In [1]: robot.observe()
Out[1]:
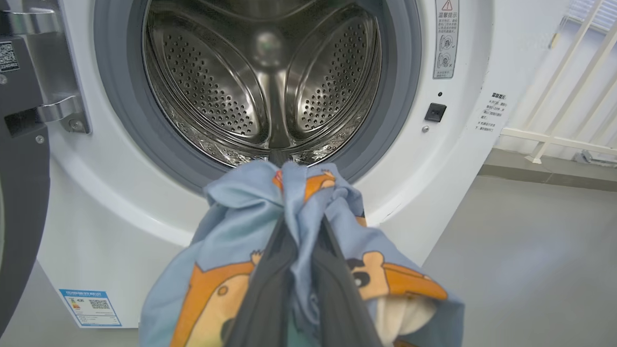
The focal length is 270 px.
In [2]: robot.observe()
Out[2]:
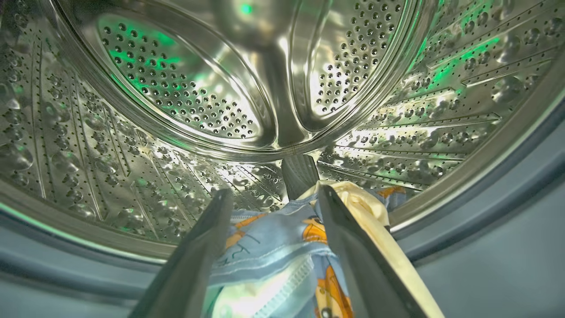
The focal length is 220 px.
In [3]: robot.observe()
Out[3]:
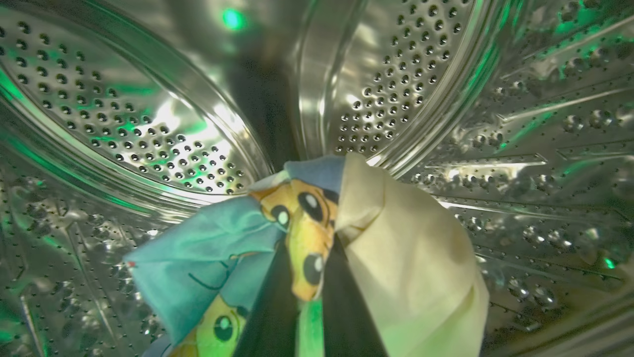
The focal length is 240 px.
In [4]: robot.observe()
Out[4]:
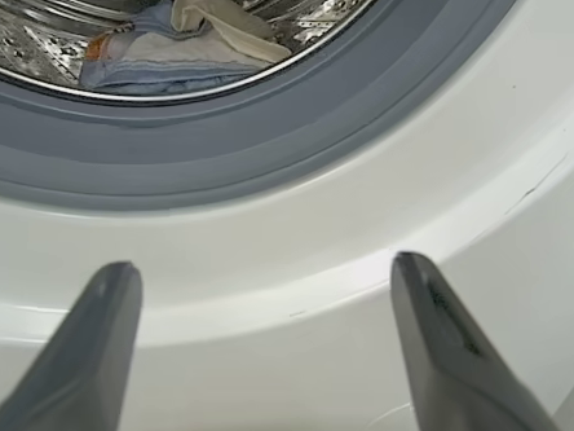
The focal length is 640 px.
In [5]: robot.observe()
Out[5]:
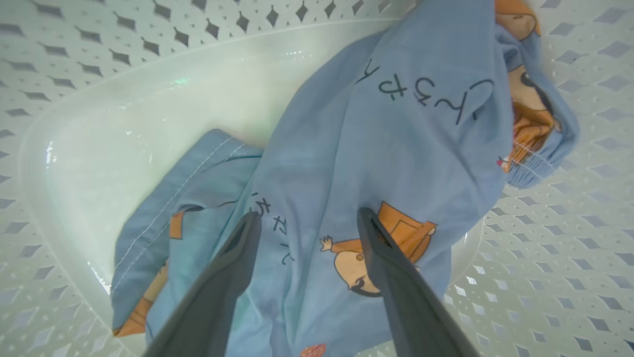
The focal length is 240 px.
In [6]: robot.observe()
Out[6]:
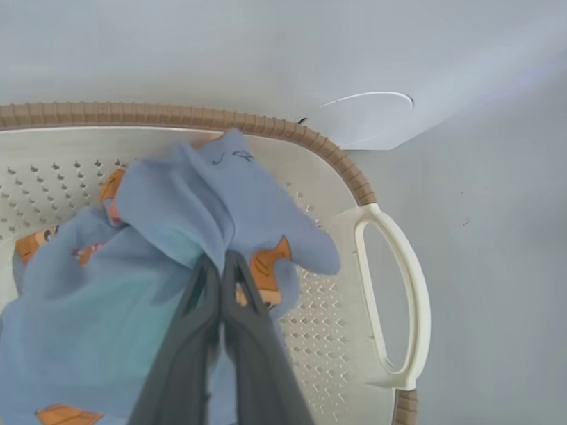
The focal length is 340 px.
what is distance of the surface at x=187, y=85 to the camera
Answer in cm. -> 21.5cm from the camera.
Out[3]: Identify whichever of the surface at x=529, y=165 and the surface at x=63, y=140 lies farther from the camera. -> I think the surface at x=63, y=140.
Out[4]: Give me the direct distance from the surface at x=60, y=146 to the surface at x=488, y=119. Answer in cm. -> About 19.6cm.
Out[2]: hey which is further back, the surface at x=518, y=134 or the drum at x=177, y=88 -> The drum at x=177, y=88, it's more distant.
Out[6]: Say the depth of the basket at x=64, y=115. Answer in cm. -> Approximately 16.1cm.
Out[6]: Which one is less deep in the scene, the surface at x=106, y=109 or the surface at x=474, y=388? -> It's the surface at x=106, y=109.
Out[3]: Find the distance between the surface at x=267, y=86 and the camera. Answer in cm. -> 26.0cm.
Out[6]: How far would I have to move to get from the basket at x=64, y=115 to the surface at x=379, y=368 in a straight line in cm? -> Around 23.1cm, point to point.
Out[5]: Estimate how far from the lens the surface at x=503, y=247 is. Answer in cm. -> Roughly 15.1cm from the viewpoint.
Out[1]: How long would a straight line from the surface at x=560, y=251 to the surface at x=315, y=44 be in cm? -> Estimated: 108.9cm.
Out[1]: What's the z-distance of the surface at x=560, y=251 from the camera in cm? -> 90.0cm or so.
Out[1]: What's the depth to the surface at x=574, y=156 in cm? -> Estimated at 163.4cm.
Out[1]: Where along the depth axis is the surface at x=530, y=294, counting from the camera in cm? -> Looks like 70.6cm.
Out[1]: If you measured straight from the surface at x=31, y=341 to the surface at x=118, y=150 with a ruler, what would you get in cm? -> That's roughly 41.0cm.
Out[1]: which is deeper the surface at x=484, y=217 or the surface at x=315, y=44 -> That would be the surface at x=484, y=217.
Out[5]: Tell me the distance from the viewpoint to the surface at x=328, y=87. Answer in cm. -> Close to 10.6cm.
